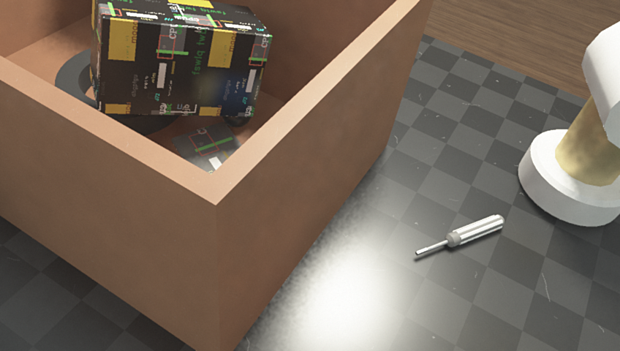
Query: Which of these is closer to the viewer: the screwdriver at pixel <469, 232> or point <121, 221>? Use a full sentence.
Result: Of the screwdriver at pixel <469, 232> and point <121, 221>, the lower depth value goes to point <121, 221>.
Query: Which of these is closer to the viewer: point <206, 154> or the box at pixel <176, 58>? Use a full sentence.
Result: Of point <206, 154> and the box at pixel <176, 58>, the lower depth value goes to the box at pixel <176, 58>.
Query: Which of these is closer to the viewer: point <564, 248> or point <39, 19>? Use a full sentence.
Result: Of point <564, 248> and point <39, 19>, the lower depth value goes to point <564, 248>.
Query: Depth to point <215, 149>, please. (in cm) Tell me briefly.
Result: Looking through the camera, point <215, 149> is about 45.5 cm away.
Query: Estimate how far from the lens point <368, 188> is. (in cm) Use a full sentence.
Result: The estimated depth of point <368, 188> from the camera is 45.1 cm.
Query: Let me know the depth of point <281, 47>. (in cm) Use a full sentence.
Result: From the viewpoint of this photo, point <281, 47> is 47.0 cm away.
Query: Could you tell me how far apart the box at pixel <176, 58> and the screwdriver at pixel <469, 232> really are (cm)? Use a full sentence.
Result: The segment joining the box at pixel <176, 58> and the screwdriver at pixel <469, 232> has a length of 27.1 cm.
